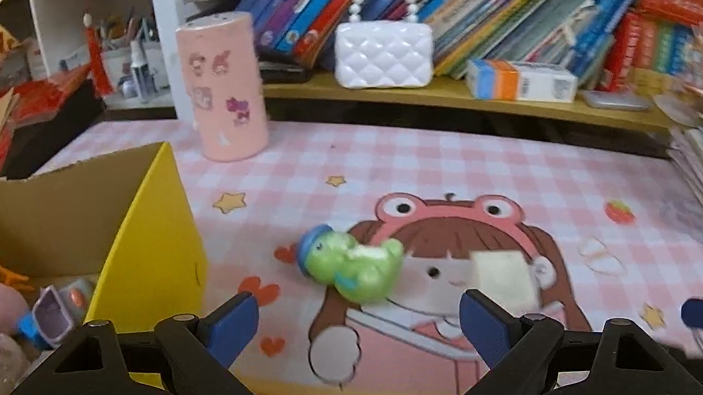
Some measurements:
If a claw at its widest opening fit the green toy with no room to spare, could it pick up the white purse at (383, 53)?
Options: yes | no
no
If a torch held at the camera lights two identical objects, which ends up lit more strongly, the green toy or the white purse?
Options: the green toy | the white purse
the green toy
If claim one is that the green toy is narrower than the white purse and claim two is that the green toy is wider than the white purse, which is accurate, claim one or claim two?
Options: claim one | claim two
claim one
